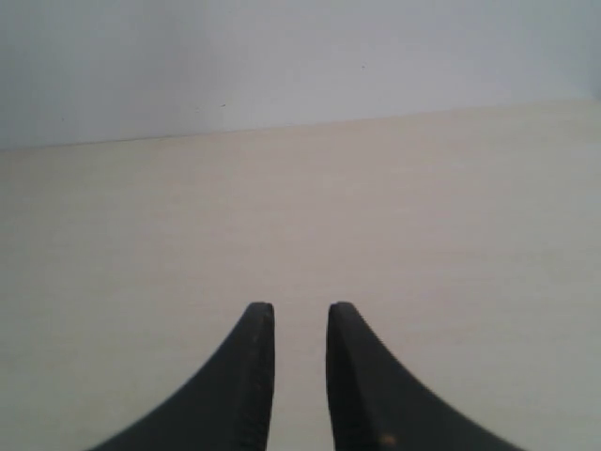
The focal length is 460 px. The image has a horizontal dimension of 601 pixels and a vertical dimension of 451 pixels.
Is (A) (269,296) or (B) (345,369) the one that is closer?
(B) (345,369)

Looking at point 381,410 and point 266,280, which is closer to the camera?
point 381,410

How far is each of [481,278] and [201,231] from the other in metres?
0.294

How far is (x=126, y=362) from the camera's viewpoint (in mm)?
376

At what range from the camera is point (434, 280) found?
419 mm

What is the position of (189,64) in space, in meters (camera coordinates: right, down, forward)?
(-0.164, -0.214, 0.696)

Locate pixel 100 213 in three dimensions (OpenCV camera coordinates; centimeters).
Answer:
(-24.4, 0.8, 57.5)

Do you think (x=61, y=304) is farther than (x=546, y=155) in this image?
No

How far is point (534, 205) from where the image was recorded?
502mm

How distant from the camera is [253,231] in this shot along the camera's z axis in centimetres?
51.1

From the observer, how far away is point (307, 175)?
1.990 feet

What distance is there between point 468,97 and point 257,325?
0.713 m

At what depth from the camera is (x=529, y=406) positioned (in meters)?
0.311

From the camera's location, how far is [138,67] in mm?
698

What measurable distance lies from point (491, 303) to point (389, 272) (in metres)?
0.091

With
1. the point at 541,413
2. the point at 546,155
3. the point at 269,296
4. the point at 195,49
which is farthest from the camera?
the point at 195,49

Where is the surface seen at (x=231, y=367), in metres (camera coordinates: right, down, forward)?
(-0.012, 0.029, 0.084)

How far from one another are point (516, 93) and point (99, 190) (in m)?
0.633

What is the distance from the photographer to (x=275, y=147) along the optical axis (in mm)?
688

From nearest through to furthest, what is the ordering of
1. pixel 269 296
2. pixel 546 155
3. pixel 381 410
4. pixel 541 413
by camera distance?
1. pixel 381 410
2. pixel 541 413
3. pixel 269 296
4. pixel 546 155

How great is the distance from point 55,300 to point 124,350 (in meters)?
0.113

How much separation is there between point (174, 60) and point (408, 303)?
1.659ft

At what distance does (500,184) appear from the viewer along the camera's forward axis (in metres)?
0.543
